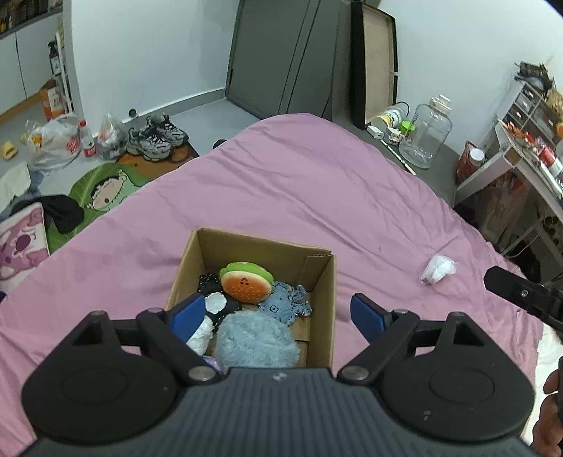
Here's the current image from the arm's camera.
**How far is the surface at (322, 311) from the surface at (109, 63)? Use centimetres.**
A straight line from the surface at (322, 311) to the surface at (109, 63) would be 128.7 cm long.

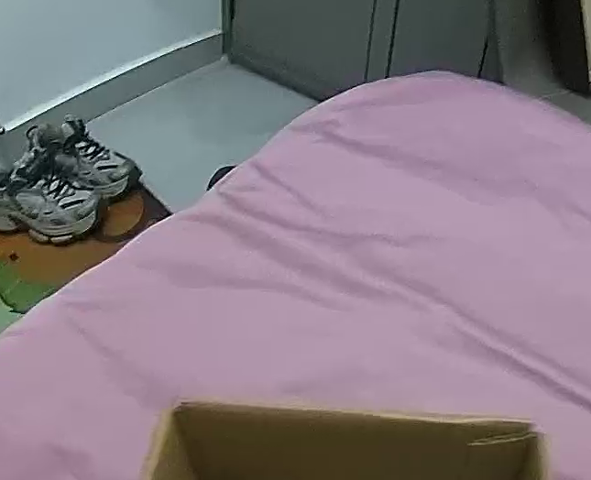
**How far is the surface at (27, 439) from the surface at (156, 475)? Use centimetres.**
A straight line from the surface at (27, 439) to the surface at (156, 475) would be 14.8 cm long.

